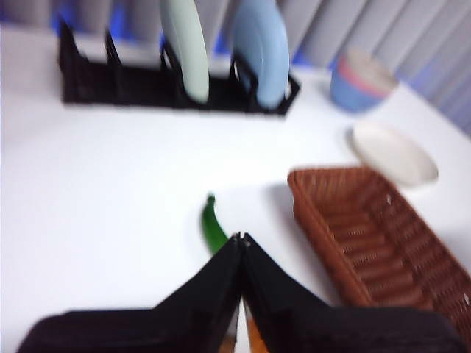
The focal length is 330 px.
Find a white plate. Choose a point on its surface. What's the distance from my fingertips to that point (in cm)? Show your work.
Where the fingertips would meet: at (240, 244), depth ≈ 13.3 cm
White plate: at (394, 151), depth ≈ 75.2 cm
Ahead = object depth - fingertip depth = 75.2 - 13.3 = 61.9 cm
Right of the fingertips ≈ 34.3 cm
Down from the fingertips ≈ -8.5 cm
Distance = √(ahead² + right² + down²) = √(61.9² + 34.3² + (-8.5)²) = 71.3 cm
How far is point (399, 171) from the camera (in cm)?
69.8
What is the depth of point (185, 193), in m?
0.449
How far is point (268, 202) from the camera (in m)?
0.491
